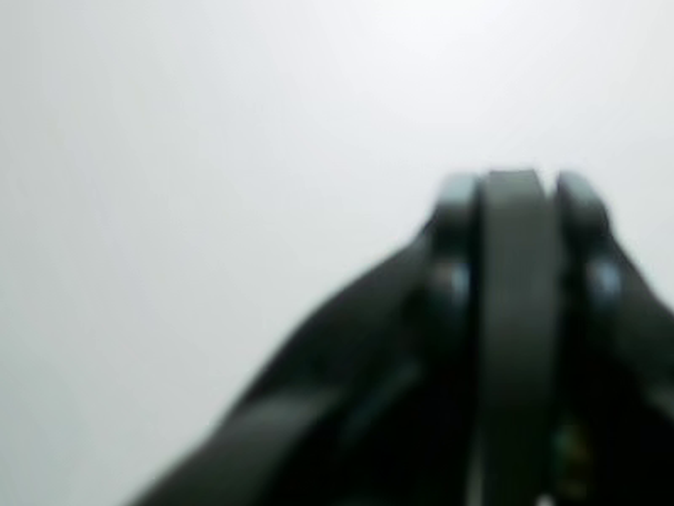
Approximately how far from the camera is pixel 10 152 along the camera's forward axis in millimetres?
190

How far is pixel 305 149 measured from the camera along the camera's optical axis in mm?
193

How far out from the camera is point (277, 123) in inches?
7.60

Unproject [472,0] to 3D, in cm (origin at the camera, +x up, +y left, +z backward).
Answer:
(5.5, -3.0, -19.9)

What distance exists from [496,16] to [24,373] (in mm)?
120

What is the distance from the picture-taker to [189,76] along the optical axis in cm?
19.4

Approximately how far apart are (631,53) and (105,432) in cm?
13.5

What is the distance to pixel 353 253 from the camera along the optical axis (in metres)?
0.190

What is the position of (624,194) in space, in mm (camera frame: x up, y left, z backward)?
(13, -63, -194)

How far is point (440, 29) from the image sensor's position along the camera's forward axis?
0.197m

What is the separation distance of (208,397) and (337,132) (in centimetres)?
5.9

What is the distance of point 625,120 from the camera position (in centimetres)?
19.6

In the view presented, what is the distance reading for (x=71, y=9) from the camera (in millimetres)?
195

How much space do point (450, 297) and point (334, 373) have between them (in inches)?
0.71

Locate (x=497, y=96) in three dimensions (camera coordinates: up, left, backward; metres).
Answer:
(0.034, -0.035, -0.196)

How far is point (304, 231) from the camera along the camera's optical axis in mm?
190

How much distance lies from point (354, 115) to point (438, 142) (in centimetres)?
1.8
